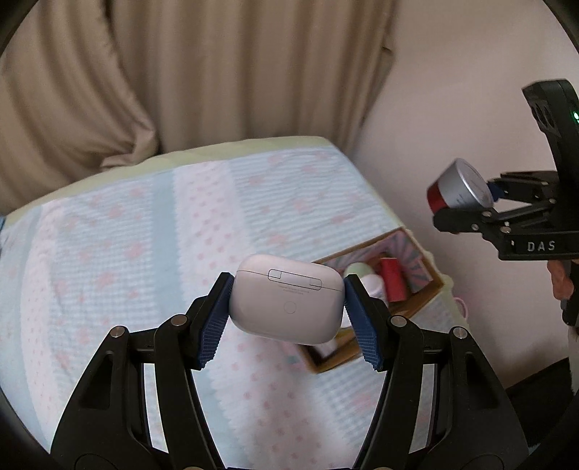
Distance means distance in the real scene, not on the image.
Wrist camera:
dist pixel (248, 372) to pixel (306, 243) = 31.7 centimeters.
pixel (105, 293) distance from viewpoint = 35.6 centimeters.
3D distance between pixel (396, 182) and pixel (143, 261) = 90.9 centimeters.
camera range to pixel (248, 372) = 33.9 centimeters.
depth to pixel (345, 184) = 67.8 centimeters.
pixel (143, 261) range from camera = 42.4 centimeters.
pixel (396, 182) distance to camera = 83.2 centimeters.
